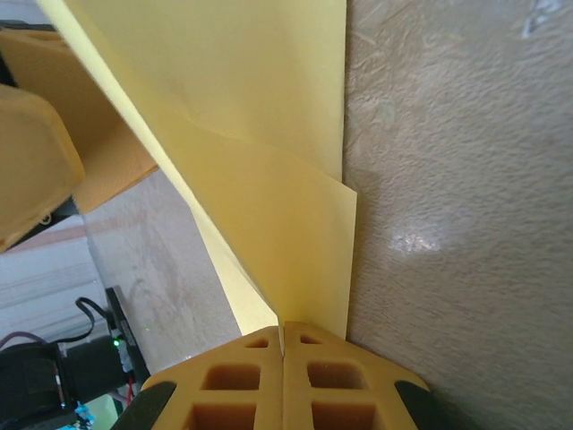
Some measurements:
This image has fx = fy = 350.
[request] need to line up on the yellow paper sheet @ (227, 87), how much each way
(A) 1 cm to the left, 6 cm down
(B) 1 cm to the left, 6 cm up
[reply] B
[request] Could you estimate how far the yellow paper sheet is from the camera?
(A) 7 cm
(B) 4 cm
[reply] A
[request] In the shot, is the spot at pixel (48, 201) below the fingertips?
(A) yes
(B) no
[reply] B
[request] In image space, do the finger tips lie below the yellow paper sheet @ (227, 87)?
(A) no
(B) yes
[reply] B
